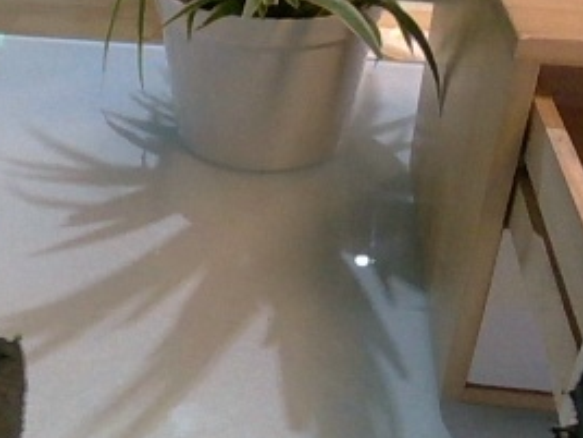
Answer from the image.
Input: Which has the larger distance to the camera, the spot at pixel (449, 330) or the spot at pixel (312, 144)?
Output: The spot at pixel (312, 144)
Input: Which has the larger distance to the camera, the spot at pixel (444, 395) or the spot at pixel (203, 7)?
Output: The spot at pixel (203, 7)
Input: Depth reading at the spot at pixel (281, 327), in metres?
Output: 0.534 metres
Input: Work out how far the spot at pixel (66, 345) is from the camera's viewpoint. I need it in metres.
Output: 0.507 metres
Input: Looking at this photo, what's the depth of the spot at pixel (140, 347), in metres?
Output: 0.510 metres
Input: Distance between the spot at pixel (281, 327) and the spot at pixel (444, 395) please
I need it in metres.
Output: 0.109 metres
